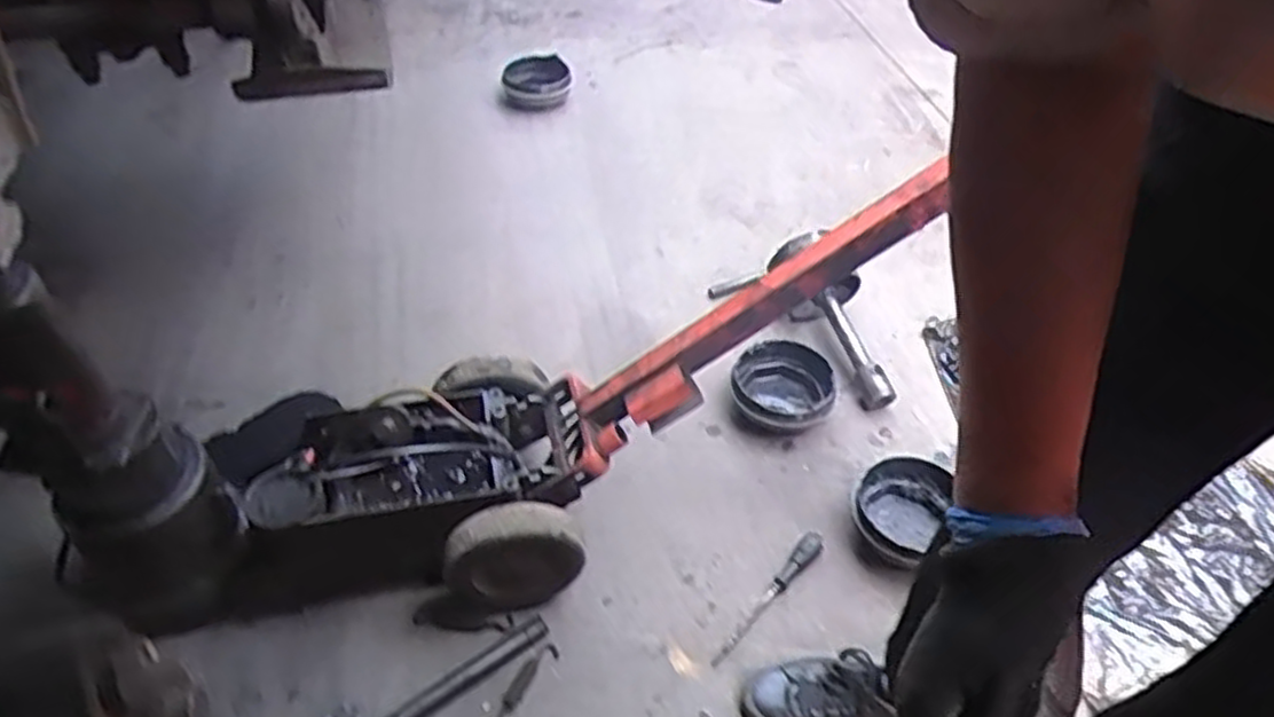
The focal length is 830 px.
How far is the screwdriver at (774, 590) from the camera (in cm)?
108.7
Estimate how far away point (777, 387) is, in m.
1.28
